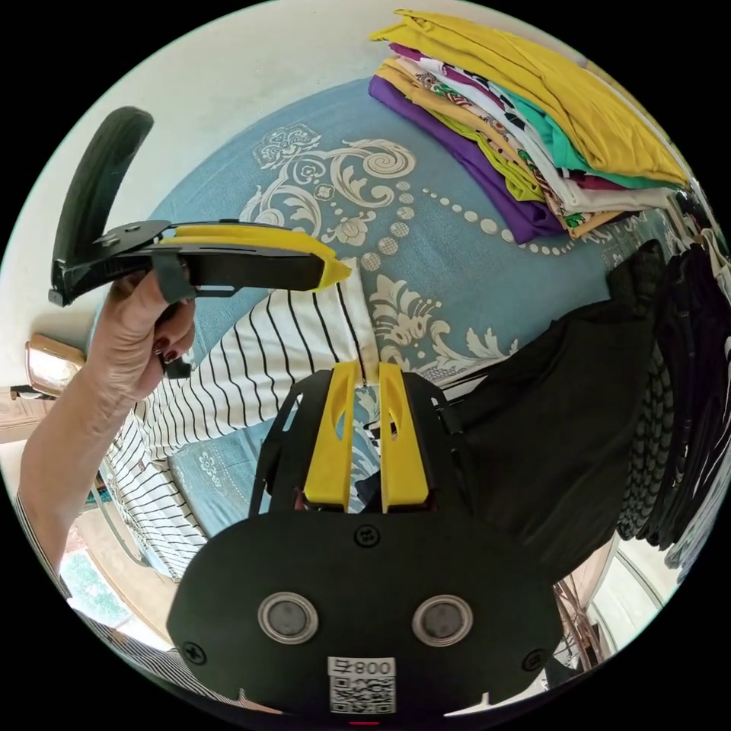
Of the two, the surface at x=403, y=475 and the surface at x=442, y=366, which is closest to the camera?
surface at x=403, y=475
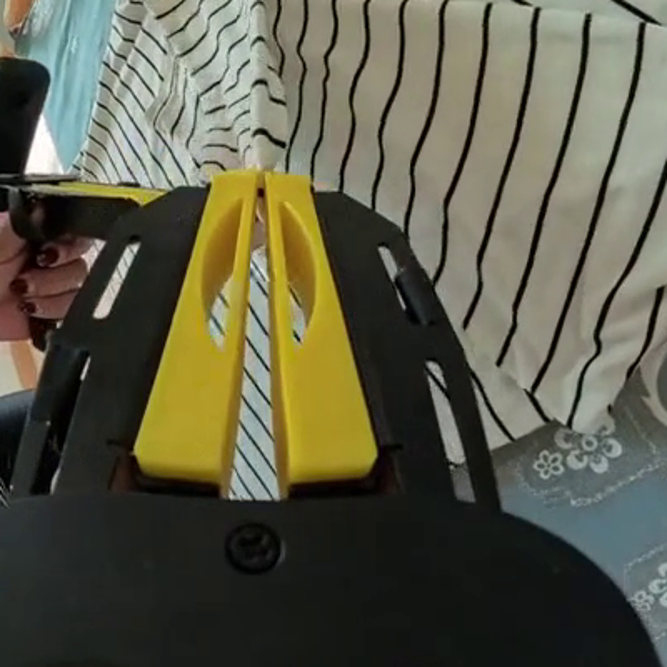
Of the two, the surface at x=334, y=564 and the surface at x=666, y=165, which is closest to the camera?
surface at x=334, y=564
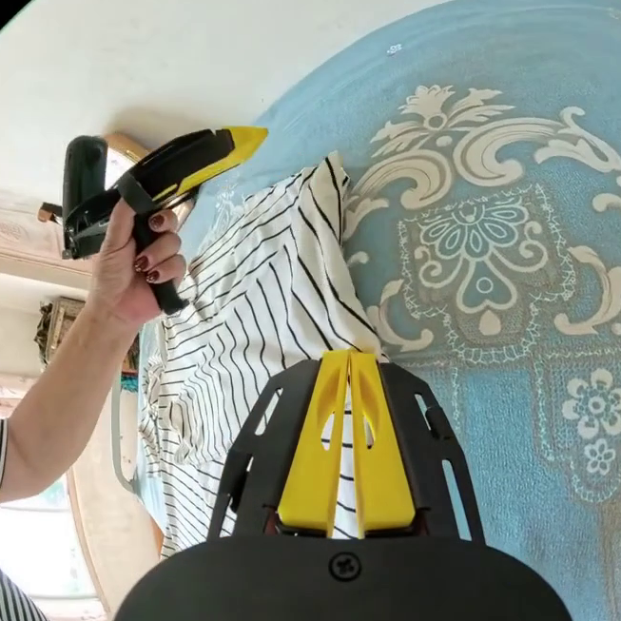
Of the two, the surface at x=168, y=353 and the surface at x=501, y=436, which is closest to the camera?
surface at x=501, y=436
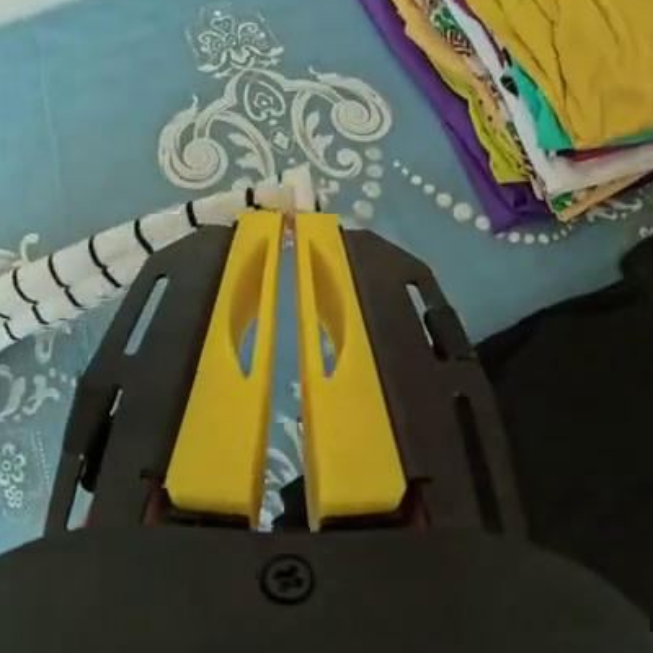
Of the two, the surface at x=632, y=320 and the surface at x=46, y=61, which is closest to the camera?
surface at x=632, y=320
